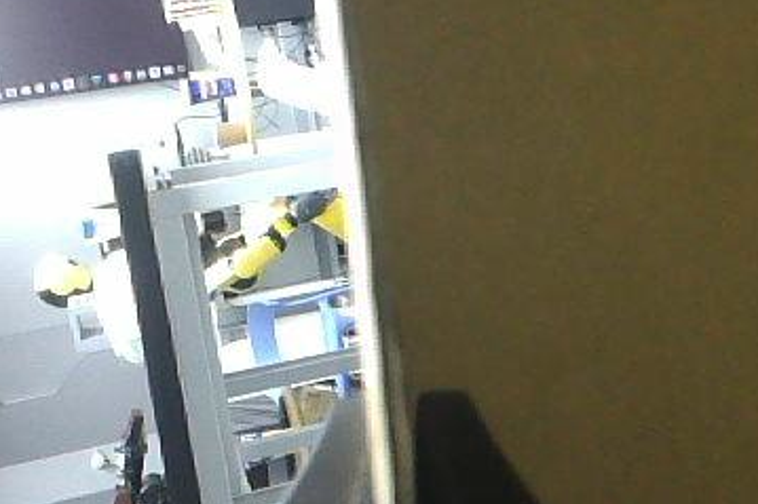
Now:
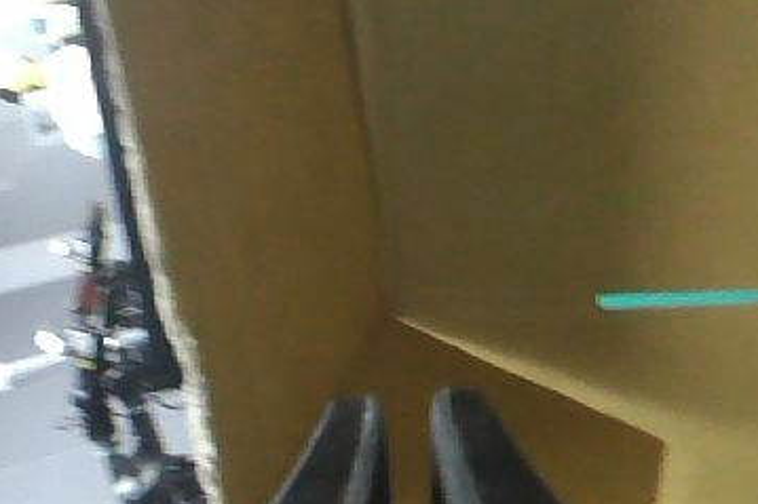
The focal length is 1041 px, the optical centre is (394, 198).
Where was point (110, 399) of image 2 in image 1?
out of view
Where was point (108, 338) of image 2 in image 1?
out of view
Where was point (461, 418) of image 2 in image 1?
on the gripper
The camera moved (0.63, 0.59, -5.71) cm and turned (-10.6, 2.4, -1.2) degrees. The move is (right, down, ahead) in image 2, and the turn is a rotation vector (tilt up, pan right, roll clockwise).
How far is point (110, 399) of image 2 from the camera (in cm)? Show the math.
In image 1: out of view, so can't triangulate
Depth ≈ 205.5 cm
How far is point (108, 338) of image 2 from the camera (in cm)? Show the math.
In image 1: out of view, so can't triangulate
Depth ≈ 199.8 cm
